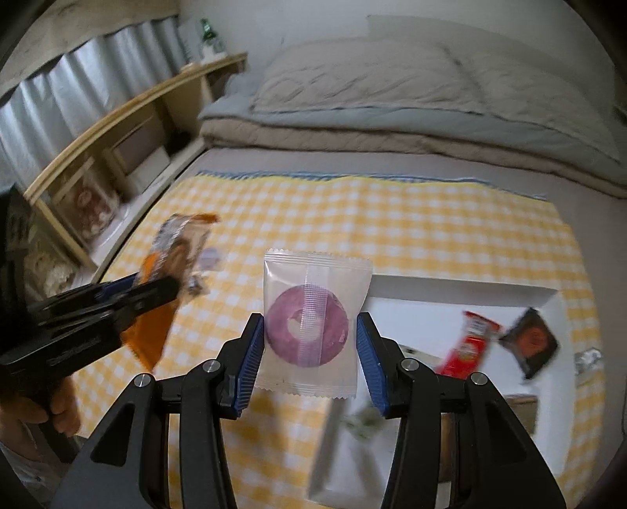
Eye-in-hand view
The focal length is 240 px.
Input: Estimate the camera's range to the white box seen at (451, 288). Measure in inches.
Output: 10.7 in
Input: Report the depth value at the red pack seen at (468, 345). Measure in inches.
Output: 8.7 in
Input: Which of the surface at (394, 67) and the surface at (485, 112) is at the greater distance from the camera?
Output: the surface at (394, 67)
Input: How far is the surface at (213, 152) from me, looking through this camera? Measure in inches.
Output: 29.1 in
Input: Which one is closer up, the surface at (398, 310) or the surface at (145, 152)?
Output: the surface at (398, 310)
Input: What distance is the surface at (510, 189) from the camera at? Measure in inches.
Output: 16.8 in
